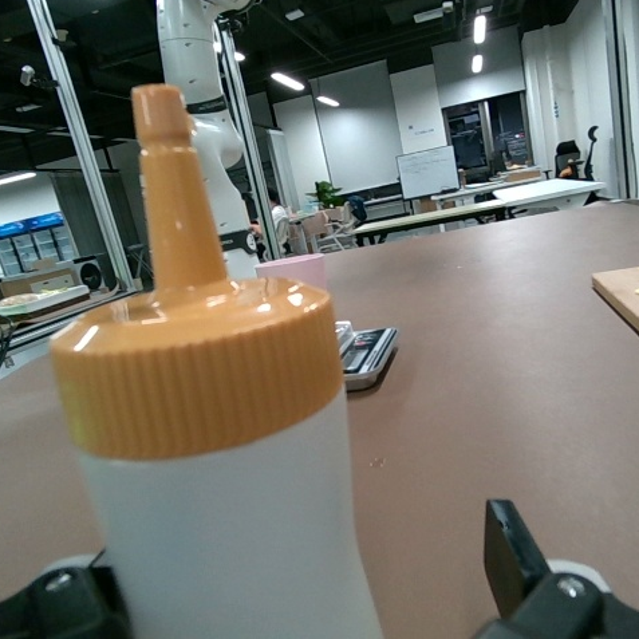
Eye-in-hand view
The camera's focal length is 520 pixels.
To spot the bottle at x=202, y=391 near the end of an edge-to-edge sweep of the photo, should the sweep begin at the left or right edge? Right.
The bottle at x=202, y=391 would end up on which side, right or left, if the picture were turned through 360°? Left.
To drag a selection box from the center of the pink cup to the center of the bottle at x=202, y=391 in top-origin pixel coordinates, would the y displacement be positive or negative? Positive.
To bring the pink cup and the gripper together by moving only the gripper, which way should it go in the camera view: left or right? Left.
